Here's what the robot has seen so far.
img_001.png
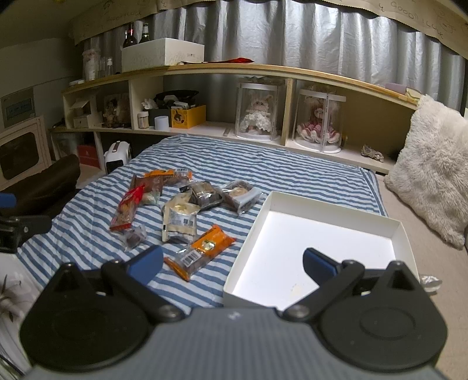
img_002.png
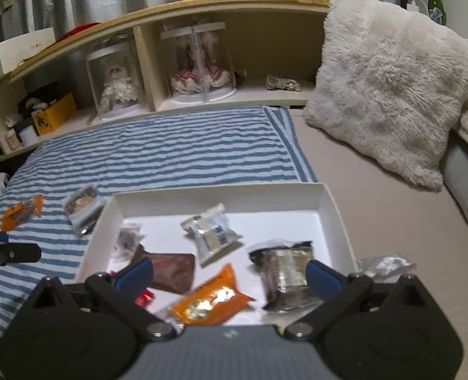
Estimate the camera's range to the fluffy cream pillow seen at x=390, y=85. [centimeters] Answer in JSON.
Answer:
{"estimate_cm": 32.9}
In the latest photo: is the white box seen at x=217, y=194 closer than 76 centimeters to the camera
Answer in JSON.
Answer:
{"estimate": true}
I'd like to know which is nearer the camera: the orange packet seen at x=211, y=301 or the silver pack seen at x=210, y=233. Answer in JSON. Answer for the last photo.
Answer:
{"estimate": "orange packet"}
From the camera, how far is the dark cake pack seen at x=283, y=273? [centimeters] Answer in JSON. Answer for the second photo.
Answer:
{"estimate_cm": 23.1}
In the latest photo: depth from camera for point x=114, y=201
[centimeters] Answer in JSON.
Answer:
{"estimate_cm": 32.6}
